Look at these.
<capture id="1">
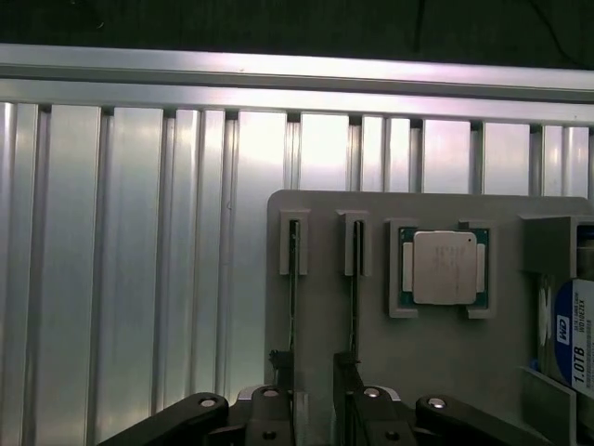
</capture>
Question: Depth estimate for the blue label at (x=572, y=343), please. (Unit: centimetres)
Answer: 19.5

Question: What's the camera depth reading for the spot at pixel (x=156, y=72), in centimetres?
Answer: 23.3

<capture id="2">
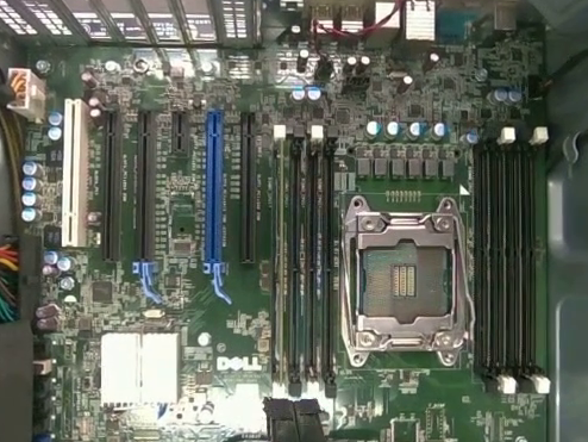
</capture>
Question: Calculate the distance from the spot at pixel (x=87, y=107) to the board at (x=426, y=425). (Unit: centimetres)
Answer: 28.4

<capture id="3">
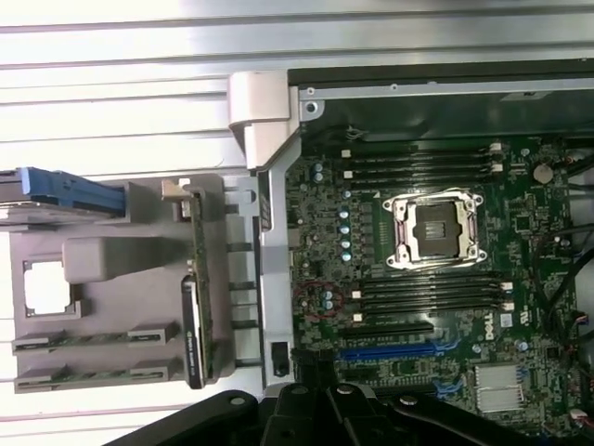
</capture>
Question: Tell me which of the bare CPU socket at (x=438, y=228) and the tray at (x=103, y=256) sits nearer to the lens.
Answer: tray

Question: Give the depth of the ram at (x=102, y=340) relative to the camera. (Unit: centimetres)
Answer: 35.8

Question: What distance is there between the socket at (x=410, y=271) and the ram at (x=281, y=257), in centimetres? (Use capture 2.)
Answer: 7.9

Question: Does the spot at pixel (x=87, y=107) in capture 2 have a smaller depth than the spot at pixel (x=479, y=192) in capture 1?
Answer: No.

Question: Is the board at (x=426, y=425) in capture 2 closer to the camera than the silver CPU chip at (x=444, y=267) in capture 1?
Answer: No.

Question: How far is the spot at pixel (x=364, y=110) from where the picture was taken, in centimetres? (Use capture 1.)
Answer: 23.7

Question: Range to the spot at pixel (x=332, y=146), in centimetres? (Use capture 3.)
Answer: 35.3

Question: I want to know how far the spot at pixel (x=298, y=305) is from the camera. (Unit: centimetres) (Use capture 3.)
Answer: 35.9

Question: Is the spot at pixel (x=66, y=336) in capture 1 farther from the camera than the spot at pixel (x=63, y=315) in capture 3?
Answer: No.

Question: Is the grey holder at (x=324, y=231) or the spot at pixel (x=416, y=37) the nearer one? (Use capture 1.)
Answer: grey holder at (x=324, y=231)

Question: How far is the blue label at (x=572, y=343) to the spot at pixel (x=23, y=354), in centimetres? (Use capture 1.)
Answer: 32.3

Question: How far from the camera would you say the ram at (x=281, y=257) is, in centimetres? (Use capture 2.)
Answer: 28.6

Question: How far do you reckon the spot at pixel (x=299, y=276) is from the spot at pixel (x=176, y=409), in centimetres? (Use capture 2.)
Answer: 10.9

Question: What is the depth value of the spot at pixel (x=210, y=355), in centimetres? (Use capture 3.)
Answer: 31.3

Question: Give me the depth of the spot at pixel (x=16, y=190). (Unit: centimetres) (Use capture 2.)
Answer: 27.4

